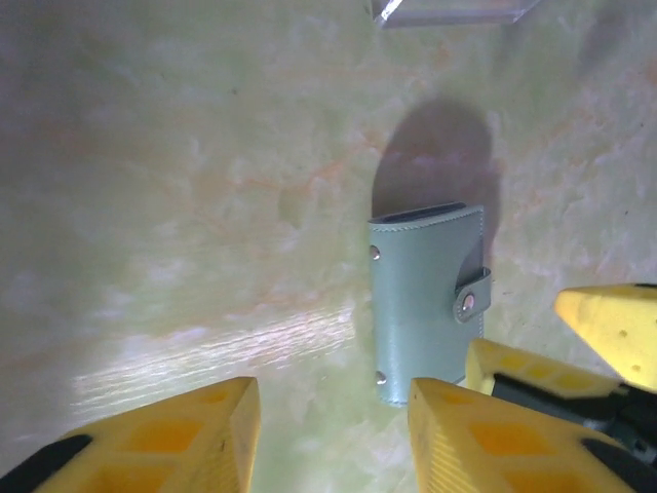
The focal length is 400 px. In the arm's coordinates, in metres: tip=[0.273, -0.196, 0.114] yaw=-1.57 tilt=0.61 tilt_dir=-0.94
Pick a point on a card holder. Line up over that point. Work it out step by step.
Card holder: pixel (429, 274)
Going straight down, the gripper lands at: (223, 278)
Gap right in the picture ≈ 0.105 m
Gap up in the picture ≈ -0.004 m
Picture right, in the arm's axes = (cos(yaw), sin(yaw)) = (cos(-1.57), sin(-1.57)) = (0.001, -1.000)
Picture up, in the arm's axes = (-sin(yaw), cos(yaw)) = (1.000, 0.001)
Move = gap right × picture right + gap up × picture up = 0.105 × (0.001, -1.000) + (-0.004) × (1.000, 0.001) = (-0.004, -0.105) m
Target = tip + move = (0.273, -0.196) + (-0.004, -0.105) = (0.269, -0.301) m
Length of the move = √((-0.004)² + (-0.105)²) = 0.105 m
Lined up already (within 0.02 m)? 0.105 ≥ 0.02, so no
